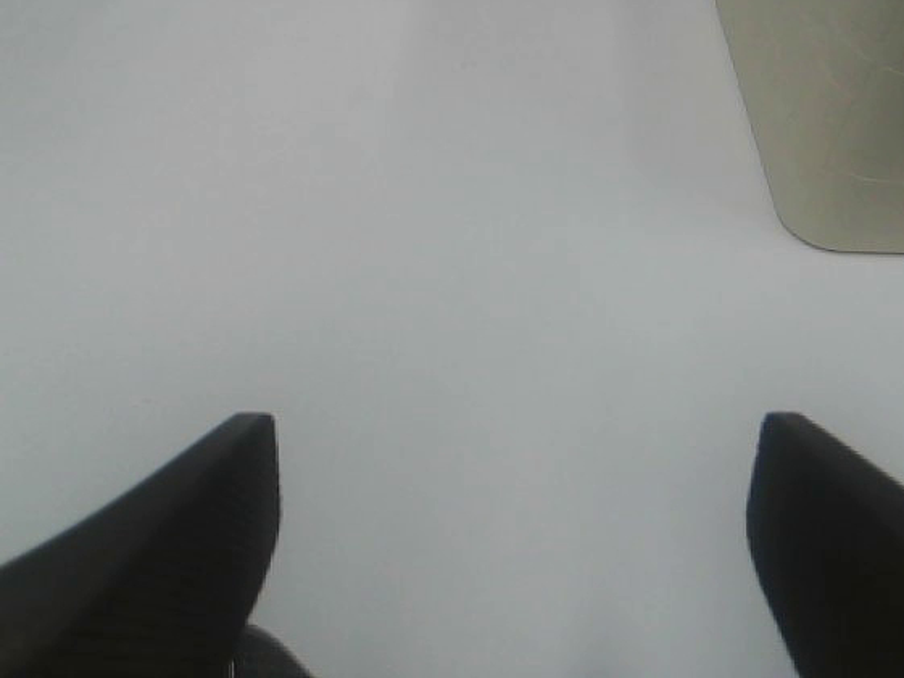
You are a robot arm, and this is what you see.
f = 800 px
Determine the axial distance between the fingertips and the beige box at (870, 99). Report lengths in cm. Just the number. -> 28.1
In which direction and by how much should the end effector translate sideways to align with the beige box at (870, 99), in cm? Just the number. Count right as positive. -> 17.3
